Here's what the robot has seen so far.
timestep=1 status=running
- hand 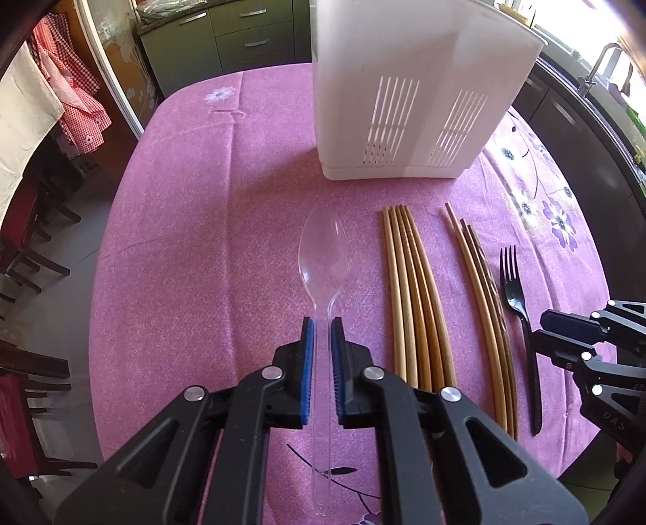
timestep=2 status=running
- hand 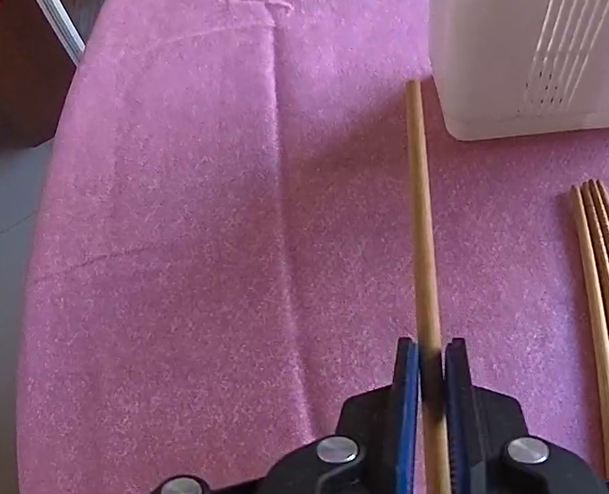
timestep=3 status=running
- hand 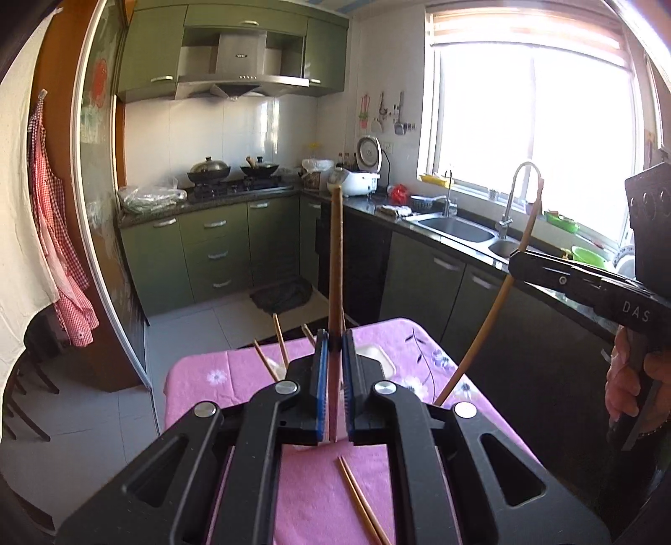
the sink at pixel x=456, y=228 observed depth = 50.1 inches
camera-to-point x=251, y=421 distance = 2.4 inches
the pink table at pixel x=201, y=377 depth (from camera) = 17.2 inches
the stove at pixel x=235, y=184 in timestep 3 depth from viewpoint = 69.8 inches
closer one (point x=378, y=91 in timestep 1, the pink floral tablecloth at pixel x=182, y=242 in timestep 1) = point x=378, y=91 in timestep 1
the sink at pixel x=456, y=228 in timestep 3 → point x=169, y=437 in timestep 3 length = 57.0 inches
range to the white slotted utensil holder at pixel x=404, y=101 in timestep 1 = 4.6 inches
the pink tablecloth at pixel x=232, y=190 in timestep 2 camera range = 9.0 inches
